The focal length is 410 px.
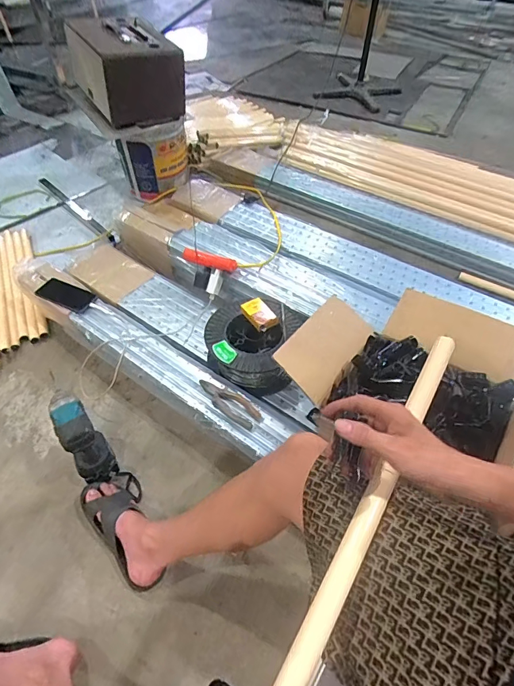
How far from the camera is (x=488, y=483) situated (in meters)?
0.399

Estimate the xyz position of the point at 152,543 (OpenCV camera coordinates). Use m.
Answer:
(-0.191, 0.367, 0.755)

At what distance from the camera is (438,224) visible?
1.455 metres

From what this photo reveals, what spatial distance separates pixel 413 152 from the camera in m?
1.771

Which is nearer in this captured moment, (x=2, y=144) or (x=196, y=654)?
(x=196, y=654)

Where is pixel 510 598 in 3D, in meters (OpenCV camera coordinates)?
(0.240, 0.242, 0.390)

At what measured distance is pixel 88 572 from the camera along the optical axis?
82.8 centimetres

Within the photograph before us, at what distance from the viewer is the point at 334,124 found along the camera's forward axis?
7.078 feet

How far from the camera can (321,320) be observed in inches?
35.76

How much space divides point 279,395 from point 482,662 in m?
0.679

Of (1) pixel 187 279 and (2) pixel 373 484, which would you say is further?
(1) pixel 187 279

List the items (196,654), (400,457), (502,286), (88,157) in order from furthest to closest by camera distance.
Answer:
1. (88,157)
2. (502,286)
3. (196,654)
4. (400,457)

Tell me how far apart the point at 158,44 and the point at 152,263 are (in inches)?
27.15

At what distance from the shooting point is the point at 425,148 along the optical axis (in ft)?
6.198

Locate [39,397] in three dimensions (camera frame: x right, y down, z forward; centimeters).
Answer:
(-57.9, 14.7, 110.0)

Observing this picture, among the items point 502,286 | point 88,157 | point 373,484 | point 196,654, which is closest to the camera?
point 373,484

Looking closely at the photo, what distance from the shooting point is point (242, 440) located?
2.830 feet

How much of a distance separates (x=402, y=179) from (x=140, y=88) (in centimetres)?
97.6

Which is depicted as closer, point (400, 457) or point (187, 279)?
point (400, 457)

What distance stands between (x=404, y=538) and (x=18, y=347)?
1.143 meters

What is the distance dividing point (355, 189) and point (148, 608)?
1481 millimetres

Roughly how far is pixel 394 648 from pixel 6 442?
97.5 cm

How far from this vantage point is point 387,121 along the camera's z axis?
215.7 cm
